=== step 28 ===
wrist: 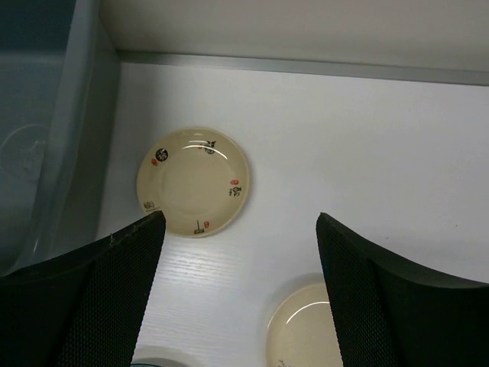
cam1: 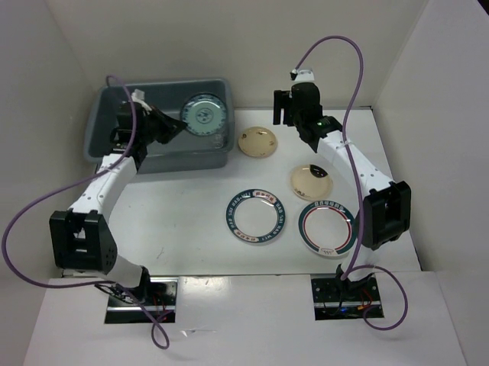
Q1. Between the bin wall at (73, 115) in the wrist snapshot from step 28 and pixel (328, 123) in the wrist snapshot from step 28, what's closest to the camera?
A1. bin wall at (73, 115) in the wrist snapshot from step 28

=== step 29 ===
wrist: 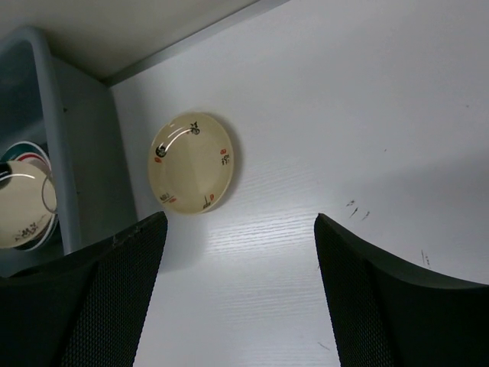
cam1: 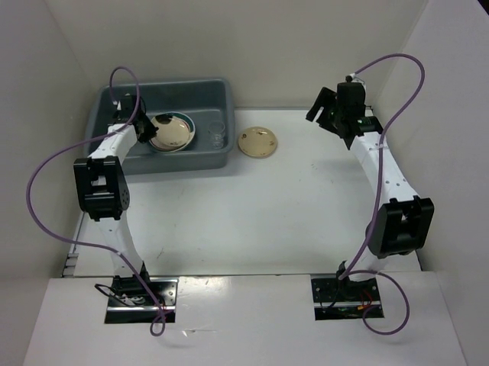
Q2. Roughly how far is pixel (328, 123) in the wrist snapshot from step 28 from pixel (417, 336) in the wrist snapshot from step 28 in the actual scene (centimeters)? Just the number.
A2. 39.3

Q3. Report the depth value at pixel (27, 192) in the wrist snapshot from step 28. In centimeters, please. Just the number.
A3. 41.1

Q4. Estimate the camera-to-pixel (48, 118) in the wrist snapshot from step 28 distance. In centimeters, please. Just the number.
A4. 43.8

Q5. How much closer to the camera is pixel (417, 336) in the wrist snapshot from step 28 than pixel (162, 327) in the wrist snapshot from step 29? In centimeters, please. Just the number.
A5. 39.8

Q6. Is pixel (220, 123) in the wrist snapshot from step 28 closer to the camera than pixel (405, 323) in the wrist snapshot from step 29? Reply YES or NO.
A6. NO

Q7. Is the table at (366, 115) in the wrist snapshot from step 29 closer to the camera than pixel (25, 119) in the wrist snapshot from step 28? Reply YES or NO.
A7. YES

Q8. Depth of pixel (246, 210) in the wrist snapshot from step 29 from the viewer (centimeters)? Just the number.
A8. 41.4

